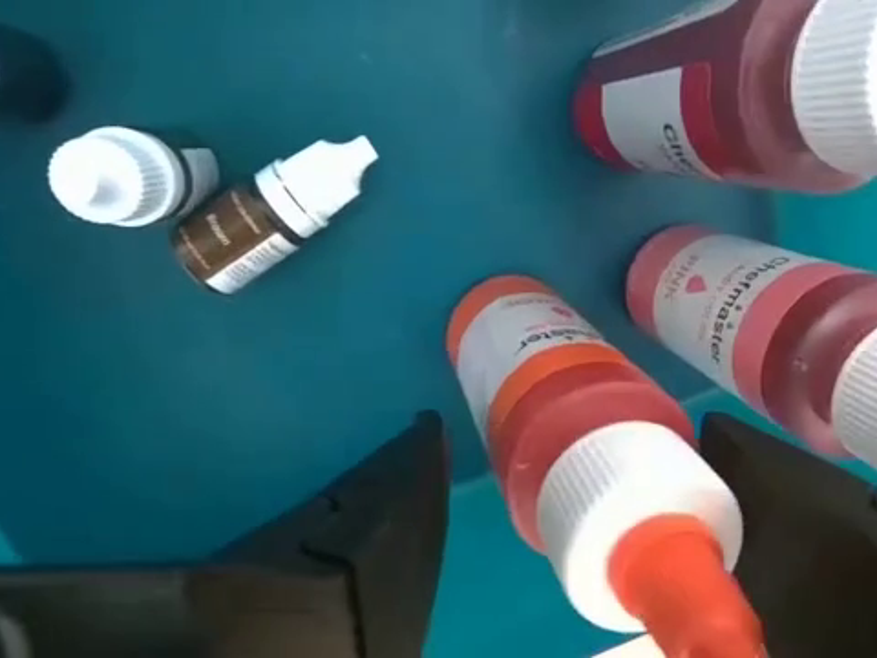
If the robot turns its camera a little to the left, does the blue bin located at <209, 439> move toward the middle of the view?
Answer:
yes
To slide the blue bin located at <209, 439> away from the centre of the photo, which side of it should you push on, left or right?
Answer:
right
